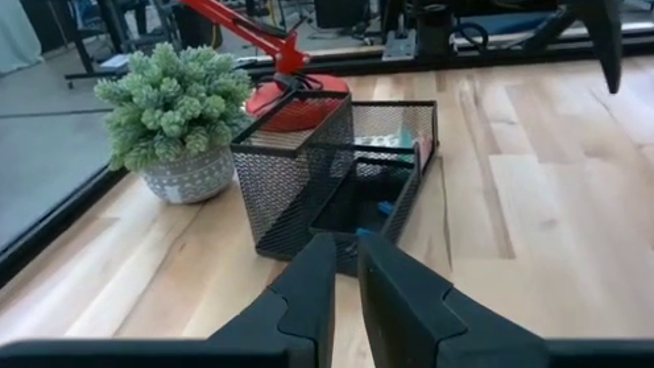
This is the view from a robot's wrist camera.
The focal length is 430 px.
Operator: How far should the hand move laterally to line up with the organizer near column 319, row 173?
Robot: left 1 millimeter
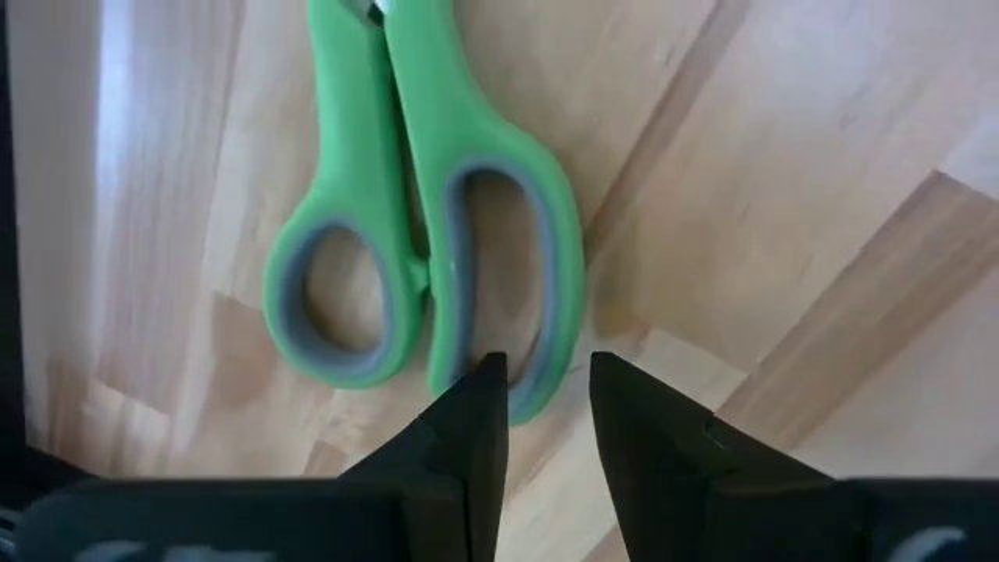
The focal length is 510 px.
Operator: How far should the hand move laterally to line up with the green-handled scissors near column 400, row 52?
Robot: left 27 millimeters
